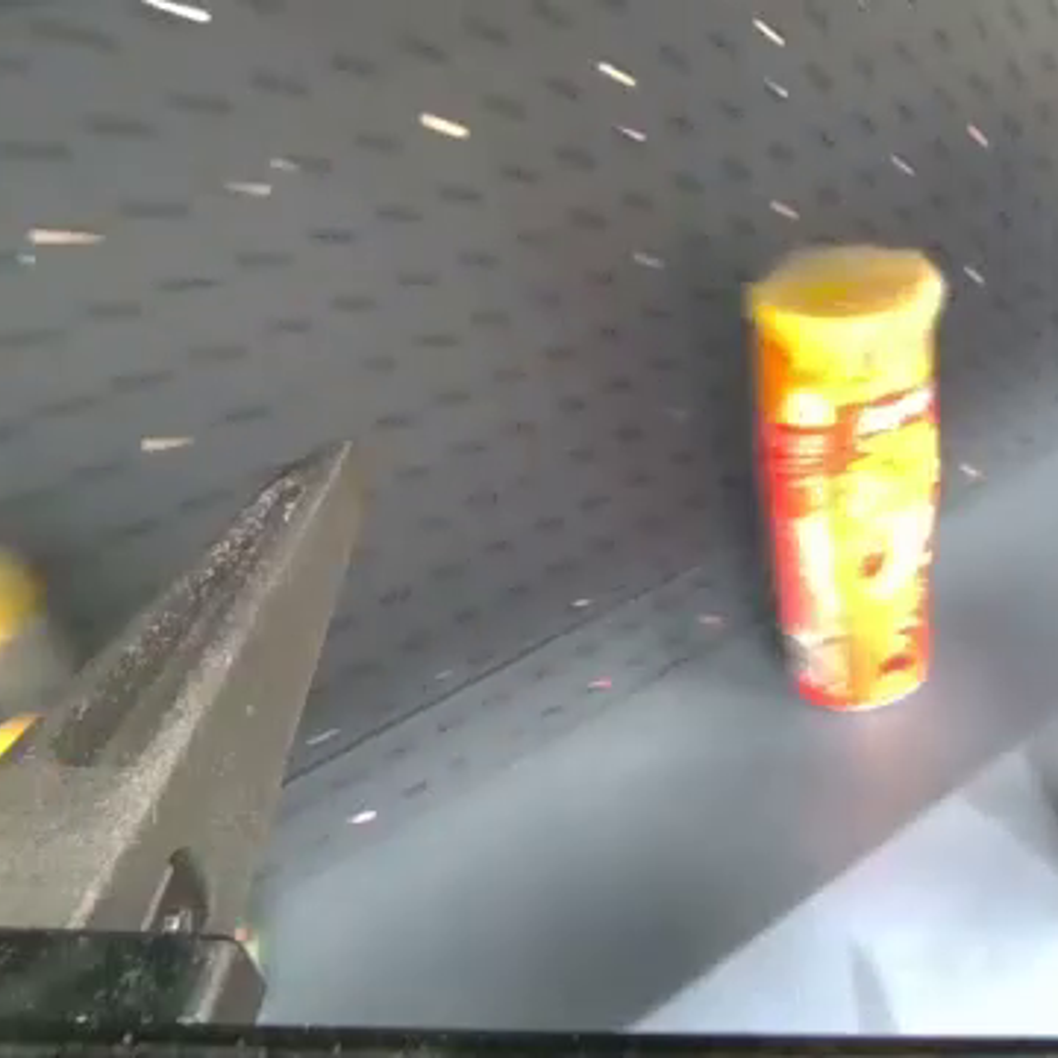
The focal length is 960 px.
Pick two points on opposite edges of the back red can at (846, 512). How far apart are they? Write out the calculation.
Real span ≈ 21.5 cm
Edge pixels: (846, 248), (846, 706)
Span in pixels = 706 − 248 = 458 px
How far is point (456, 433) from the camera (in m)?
0.39
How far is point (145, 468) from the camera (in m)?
0.33
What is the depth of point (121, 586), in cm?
33.8
